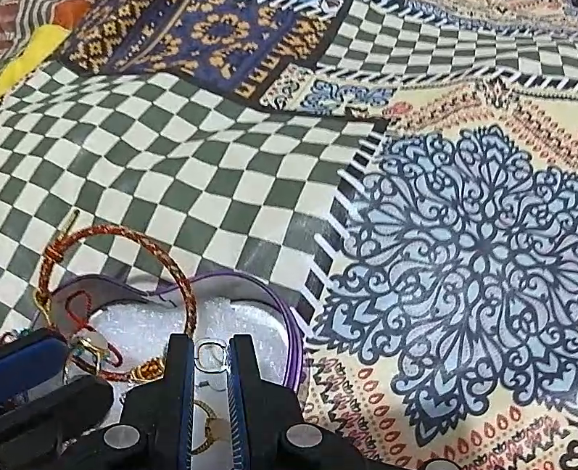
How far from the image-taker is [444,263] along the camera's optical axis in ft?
0.53

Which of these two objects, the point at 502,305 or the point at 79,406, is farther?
the point at 502,305

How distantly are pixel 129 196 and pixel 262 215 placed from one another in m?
0.06

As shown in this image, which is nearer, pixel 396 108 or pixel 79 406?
pixel 79 406

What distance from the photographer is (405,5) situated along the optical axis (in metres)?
0.32

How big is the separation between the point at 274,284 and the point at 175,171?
0.07 meters

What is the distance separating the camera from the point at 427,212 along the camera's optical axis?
171 millimetres

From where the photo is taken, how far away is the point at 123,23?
278mm

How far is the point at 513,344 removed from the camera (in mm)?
144

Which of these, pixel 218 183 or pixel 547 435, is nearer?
pixel 547 435

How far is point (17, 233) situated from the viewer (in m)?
0.18

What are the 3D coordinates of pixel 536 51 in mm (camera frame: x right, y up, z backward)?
(162, 112, -235)

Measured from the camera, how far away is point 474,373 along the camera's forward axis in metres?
0.14

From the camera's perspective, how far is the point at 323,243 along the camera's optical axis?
17.5 centimetres

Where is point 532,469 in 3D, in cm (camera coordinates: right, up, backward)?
(8.2, -7.2, -11.3)

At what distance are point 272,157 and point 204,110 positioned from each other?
0.06 m

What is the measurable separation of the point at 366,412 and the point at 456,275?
0.06 meters
